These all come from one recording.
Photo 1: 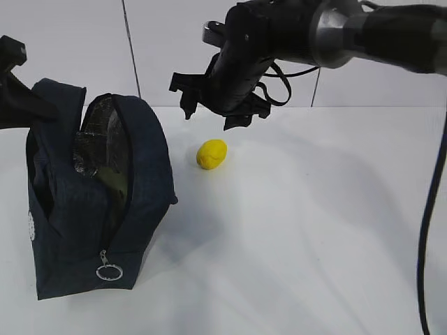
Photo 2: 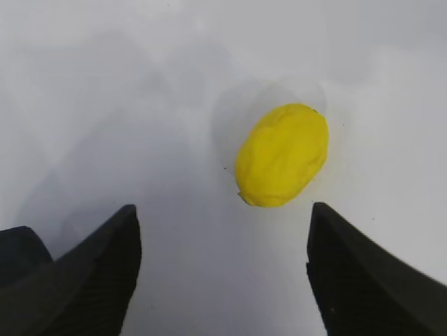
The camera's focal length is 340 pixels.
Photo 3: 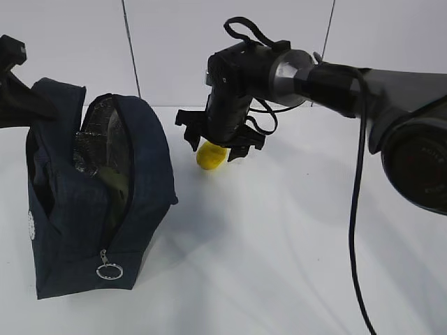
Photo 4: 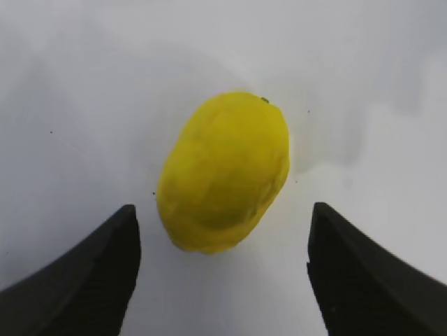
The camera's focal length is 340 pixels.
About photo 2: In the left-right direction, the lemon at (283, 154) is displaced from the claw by 37 mm to the right.
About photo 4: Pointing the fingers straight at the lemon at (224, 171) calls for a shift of 1 mm to the right and 17 mm up.
